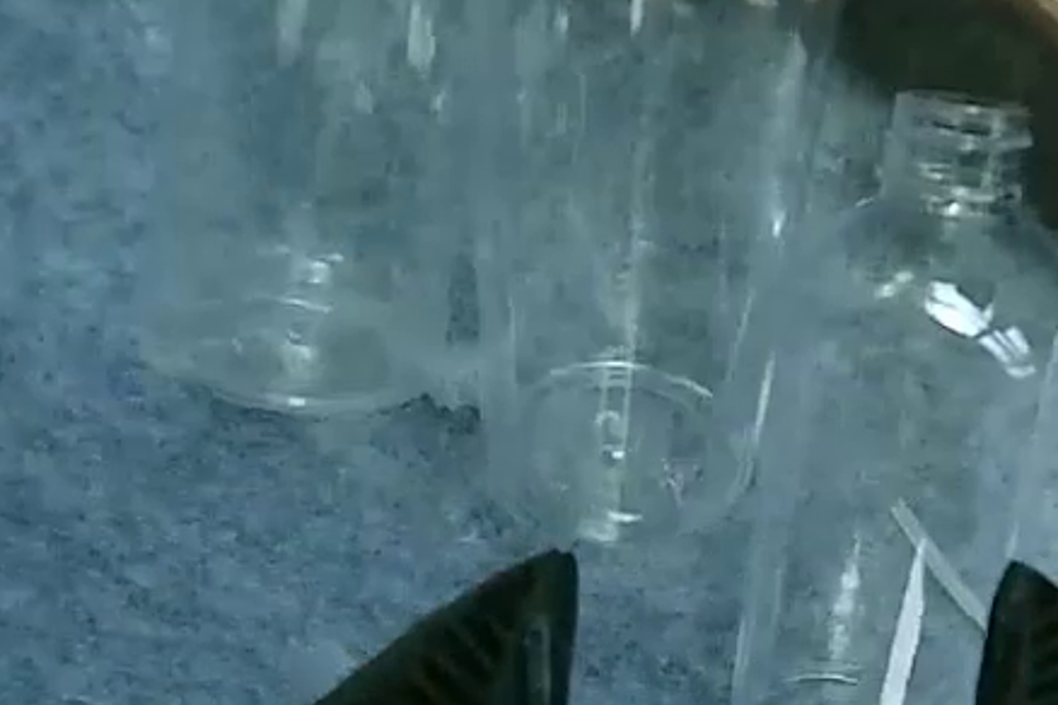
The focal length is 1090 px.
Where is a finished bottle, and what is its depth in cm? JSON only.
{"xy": [307, 232], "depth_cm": 17.8}
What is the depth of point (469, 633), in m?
0.11
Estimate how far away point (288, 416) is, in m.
0.19
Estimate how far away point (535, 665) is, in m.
0.11
